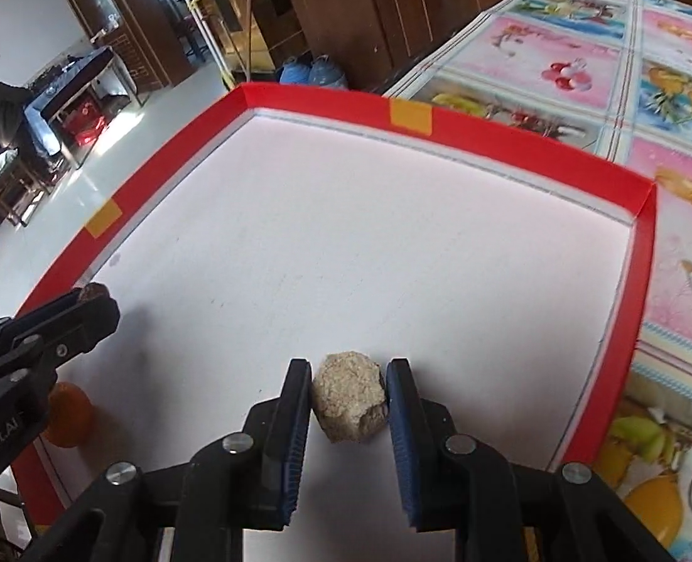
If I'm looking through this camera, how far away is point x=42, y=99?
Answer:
85.6 inches
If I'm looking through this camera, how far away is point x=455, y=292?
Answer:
5.7 inches
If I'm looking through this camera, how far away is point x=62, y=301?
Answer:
5.6 inches
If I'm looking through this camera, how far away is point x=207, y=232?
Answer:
7.8 inches
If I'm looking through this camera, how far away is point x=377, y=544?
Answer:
4.0 inches
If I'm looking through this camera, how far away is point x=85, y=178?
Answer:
94.7 inches
